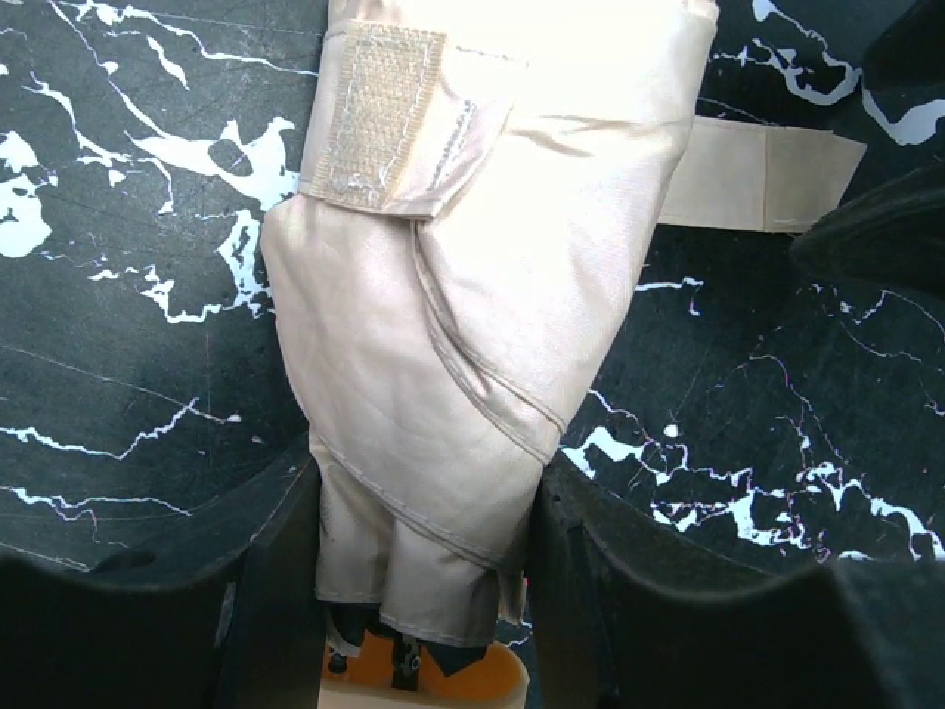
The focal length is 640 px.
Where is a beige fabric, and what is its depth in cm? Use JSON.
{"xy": [455, 244], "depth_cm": 10.2}
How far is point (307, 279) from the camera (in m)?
0.111
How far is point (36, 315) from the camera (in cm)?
13.2
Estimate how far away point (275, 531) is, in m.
0.087
